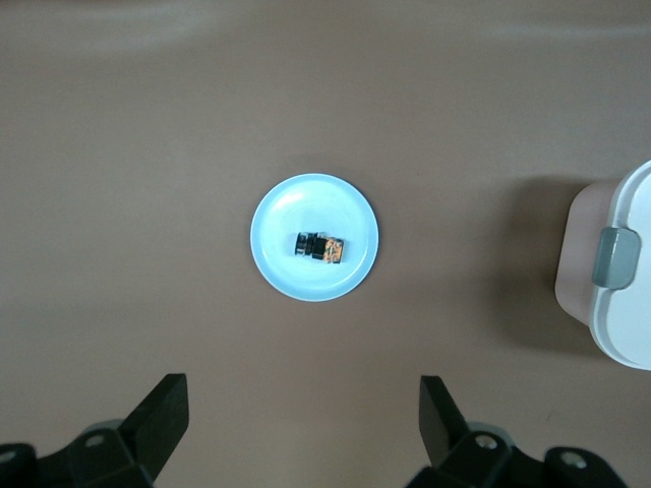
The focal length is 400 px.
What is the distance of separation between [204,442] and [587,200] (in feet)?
2.193

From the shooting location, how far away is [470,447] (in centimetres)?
10.3

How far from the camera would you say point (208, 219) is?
23.38 inches

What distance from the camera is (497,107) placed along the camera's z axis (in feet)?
1.816

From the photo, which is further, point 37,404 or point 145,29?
point 37,404

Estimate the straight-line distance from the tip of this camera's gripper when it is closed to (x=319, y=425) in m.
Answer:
0.508

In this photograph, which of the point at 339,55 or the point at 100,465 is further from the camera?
the point at 339,55

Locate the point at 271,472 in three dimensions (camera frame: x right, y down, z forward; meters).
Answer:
(-0.094, 0.364, 0.637)

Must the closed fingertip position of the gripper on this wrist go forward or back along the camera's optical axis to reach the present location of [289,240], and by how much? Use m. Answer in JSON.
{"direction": "forward", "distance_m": 0.419}

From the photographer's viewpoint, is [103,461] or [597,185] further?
[597,185]

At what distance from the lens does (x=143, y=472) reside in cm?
8.6

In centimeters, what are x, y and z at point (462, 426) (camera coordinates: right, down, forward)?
(4.0, 5.3, 11.6)

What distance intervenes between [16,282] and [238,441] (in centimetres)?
43.6

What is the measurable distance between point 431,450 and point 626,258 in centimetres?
40.2

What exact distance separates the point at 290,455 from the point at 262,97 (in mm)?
558

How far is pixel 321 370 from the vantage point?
24.10 inches

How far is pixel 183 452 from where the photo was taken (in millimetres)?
641

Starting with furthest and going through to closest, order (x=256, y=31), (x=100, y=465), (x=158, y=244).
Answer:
1. (x=158, y=244)
2. (x=256, y=31)
3. (x=100, y=465)

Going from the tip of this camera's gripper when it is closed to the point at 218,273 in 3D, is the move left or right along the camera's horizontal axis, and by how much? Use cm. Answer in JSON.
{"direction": "left", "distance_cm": 15.9}

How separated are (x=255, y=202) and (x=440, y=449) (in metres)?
0.505

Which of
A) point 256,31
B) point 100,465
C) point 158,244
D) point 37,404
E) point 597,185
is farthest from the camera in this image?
point 37,404

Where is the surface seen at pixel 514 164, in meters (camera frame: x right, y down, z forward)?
(0.265, -0.121, 0.561)

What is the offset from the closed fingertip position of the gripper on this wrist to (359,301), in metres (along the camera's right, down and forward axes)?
(0.057, 0.018, 0.432)

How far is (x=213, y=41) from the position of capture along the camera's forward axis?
0.563 metres

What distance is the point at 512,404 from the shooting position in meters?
0.603

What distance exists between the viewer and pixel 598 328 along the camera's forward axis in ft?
1.426

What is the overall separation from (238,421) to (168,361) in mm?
148
